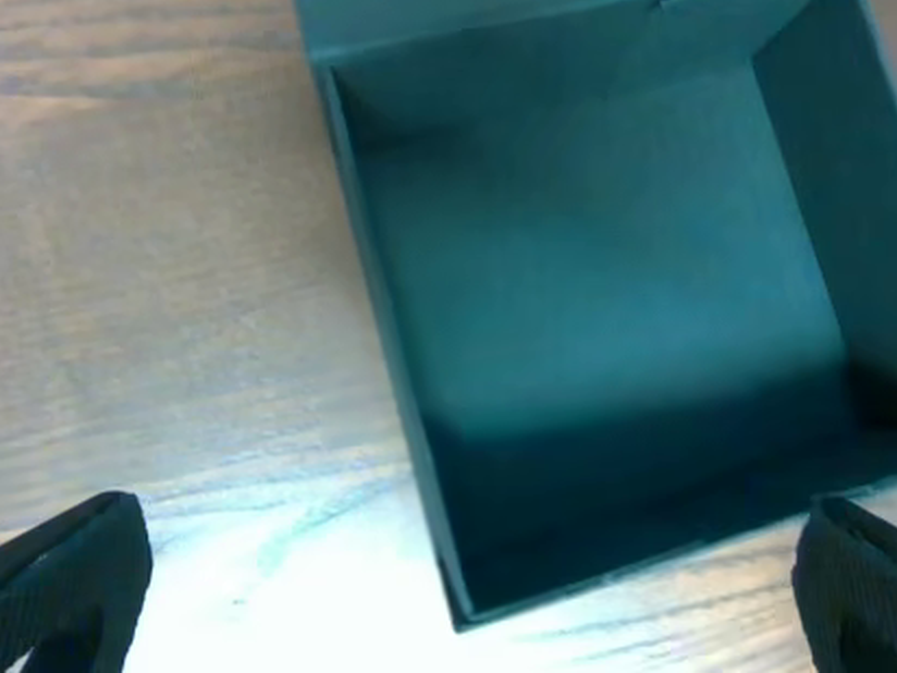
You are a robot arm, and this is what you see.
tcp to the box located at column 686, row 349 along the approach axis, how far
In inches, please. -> Approximately 7.5 inches.
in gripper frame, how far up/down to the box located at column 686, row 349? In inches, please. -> Down by 3.5 inches.
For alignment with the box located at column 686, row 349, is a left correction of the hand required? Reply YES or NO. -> NO.
